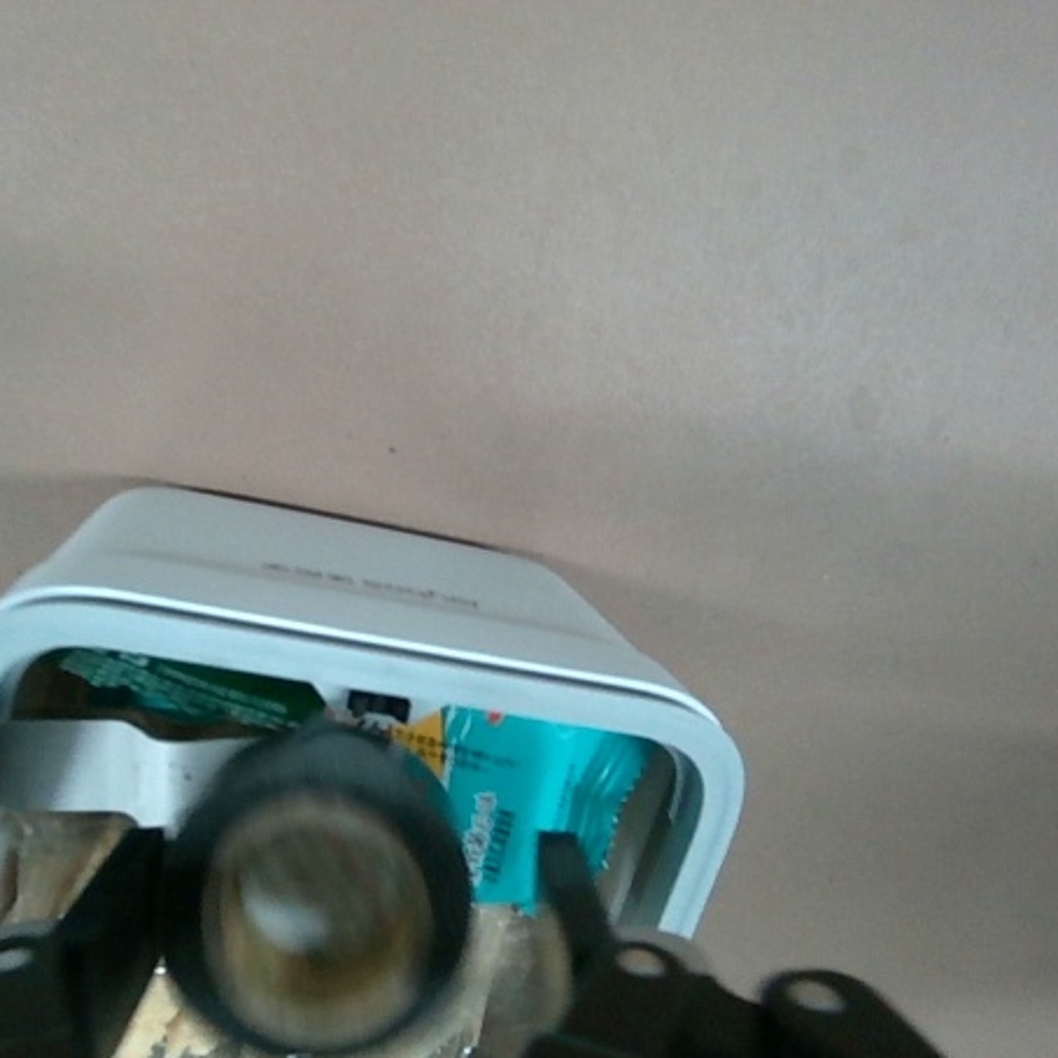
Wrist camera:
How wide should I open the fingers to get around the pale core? 0.050 meters
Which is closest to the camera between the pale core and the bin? the pale core
